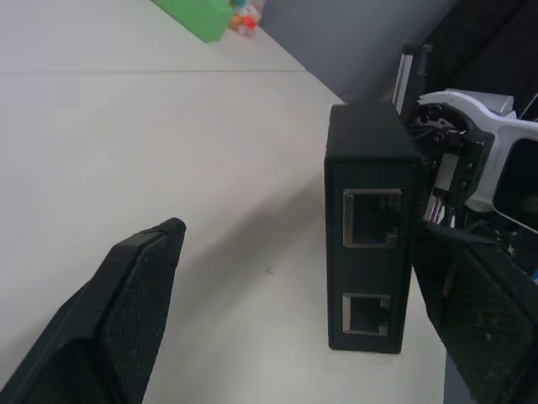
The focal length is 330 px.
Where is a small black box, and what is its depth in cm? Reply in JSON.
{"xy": [372, 159], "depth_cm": 8.1}
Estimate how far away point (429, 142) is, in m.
0.155
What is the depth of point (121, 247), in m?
0.077
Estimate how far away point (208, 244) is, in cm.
22.3
